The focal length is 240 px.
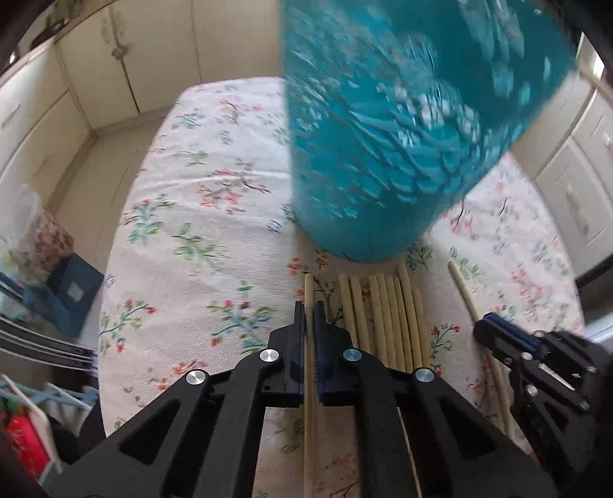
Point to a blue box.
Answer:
(73,295)

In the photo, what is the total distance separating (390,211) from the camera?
0.313ft

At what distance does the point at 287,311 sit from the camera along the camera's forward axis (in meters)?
0.133

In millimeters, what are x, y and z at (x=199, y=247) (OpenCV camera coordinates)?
(-70, -1, 146)

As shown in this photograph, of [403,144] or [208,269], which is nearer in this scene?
[403,144]

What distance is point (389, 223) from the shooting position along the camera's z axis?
10.4 centimetres

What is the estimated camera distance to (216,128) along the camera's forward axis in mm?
203

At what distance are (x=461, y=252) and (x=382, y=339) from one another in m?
0.102

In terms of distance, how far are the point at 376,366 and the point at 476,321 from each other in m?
0.118

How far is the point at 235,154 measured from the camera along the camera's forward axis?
0.187 meters

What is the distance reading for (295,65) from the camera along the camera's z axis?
0.208 ft

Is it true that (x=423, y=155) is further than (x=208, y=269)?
No

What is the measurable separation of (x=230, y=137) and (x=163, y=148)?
2.78 inches

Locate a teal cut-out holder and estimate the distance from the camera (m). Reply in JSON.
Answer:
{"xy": [387, 130], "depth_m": 0.062}

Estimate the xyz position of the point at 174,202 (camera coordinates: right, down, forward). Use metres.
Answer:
(-0.100, -0.036, 0.159)

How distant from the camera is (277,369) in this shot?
0.076 meters

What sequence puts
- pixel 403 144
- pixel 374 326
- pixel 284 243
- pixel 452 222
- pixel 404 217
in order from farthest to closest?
pixel 452 222, pixel 284 243, pixel 374 326, pixel 404 217, pixel 403 144

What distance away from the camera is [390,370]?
74mm

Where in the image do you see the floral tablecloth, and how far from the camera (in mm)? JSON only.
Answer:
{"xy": [199, 215], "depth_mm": 157}

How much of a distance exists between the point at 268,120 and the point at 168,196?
0.126 meters
